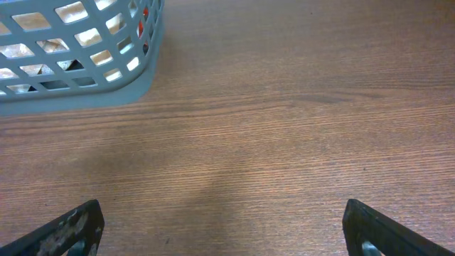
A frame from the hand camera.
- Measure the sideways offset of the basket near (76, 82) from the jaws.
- Left by 0.17 m.
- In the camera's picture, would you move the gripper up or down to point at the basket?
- Up.
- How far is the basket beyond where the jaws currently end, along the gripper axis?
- 0.18 m.
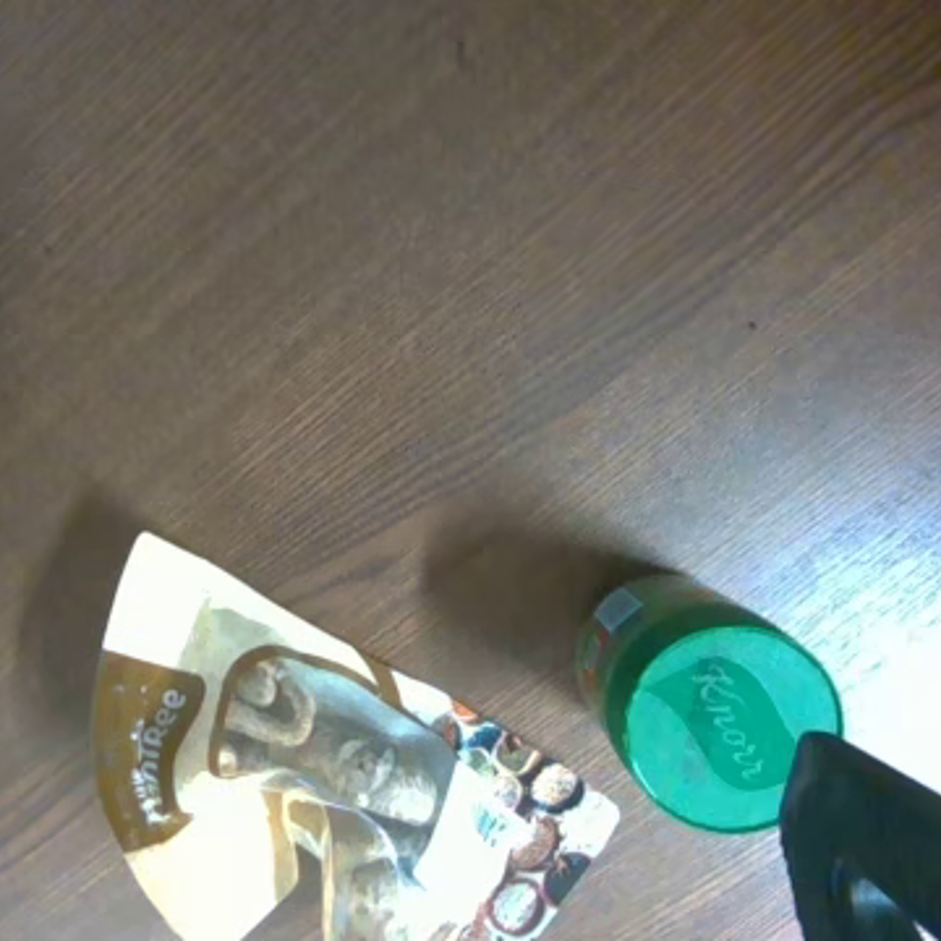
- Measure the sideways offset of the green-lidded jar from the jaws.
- Right by 0.11 m.
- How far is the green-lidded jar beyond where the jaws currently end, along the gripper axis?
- 0.13 m.
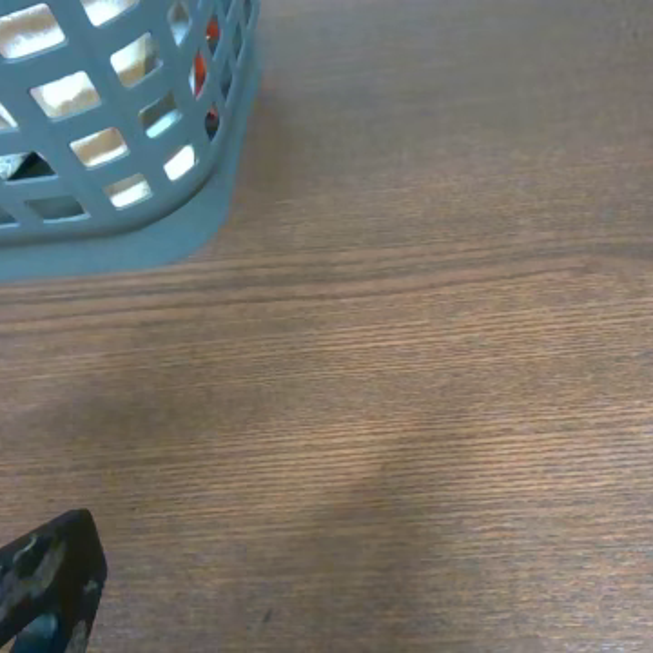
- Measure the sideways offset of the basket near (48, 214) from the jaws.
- Left by 0.16 m.
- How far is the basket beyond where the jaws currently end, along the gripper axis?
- 0.18 m.
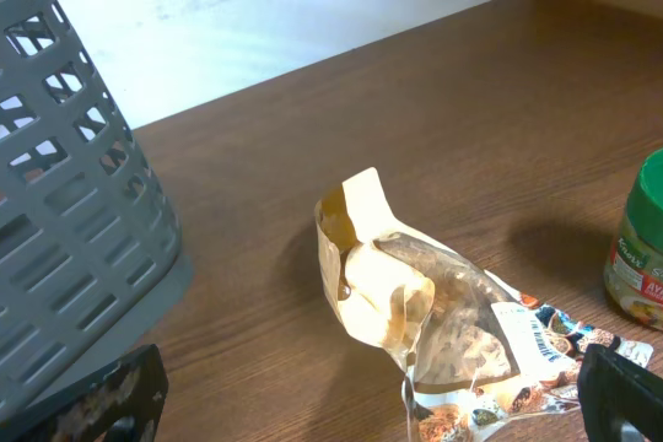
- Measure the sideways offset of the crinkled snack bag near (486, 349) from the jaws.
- Right by 0.05 m.
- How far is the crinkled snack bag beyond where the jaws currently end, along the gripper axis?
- 0.07 m.
